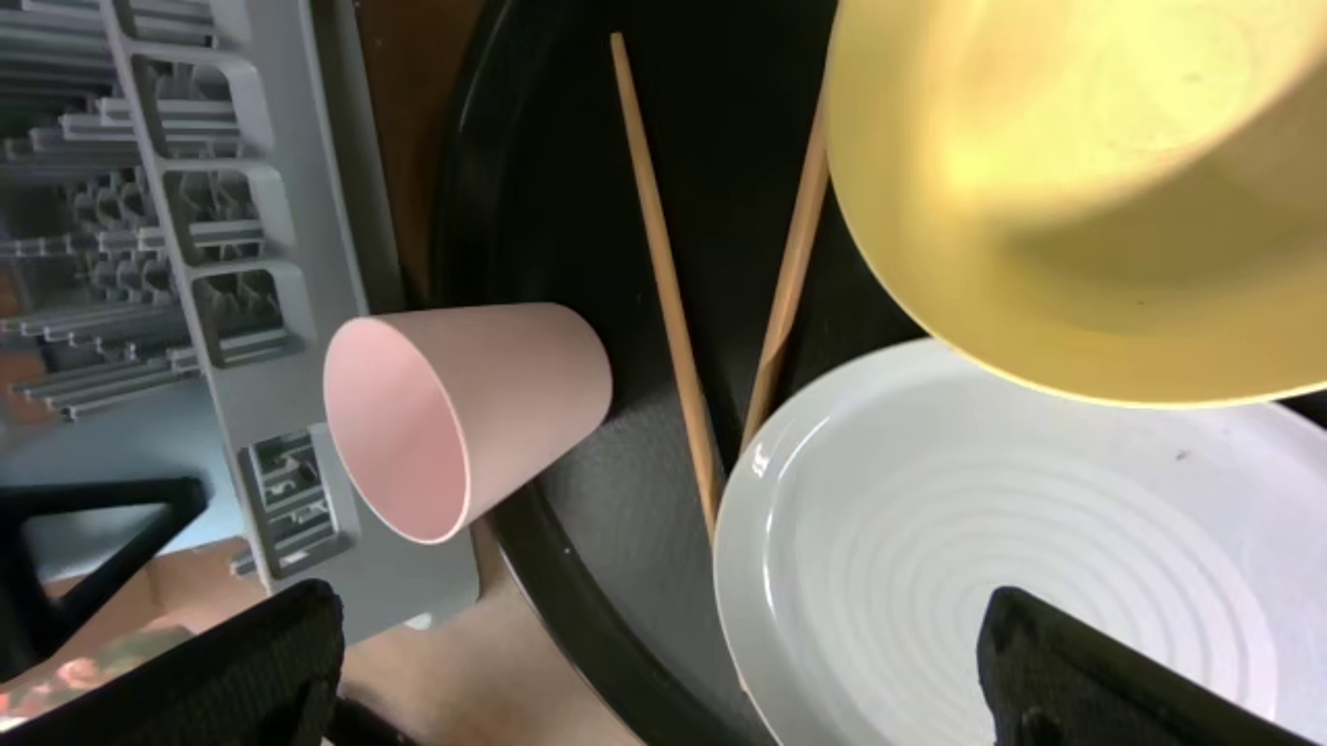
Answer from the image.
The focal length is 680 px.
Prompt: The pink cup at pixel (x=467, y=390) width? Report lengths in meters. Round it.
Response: 0.07

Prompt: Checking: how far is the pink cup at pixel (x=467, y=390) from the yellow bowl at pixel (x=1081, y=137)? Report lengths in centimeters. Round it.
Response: 17

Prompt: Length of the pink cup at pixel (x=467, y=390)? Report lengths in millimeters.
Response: 99

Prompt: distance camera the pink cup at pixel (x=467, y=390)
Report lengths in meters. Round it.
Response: 0.20

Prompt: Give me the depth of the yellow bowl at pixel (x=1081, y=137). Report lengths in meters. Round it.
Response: 0.16

